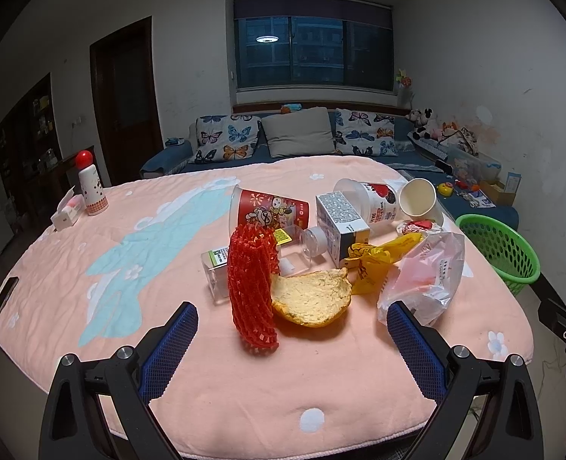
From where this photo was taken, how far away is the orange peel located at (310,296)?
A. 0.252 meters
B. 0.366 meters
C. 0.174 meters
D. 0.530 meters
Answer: A
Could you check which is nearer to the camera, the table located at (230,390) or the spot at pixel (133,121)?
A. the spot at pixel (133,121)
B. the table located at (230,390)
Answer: B
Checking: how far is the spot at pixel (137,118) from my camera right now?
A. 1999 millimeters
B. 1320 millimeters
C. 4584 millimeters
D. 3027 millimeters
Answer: A
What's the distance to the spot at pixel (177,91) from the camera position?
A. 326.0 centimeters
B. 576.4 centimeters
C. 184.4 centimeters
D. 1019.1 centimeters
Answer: C
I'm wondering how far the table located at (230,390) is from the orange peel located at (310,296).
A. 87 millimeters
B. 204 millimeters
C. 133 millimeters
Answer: C
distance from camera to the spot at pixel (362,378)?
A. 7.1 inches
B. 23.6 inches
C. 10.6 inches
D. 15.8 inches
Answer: A
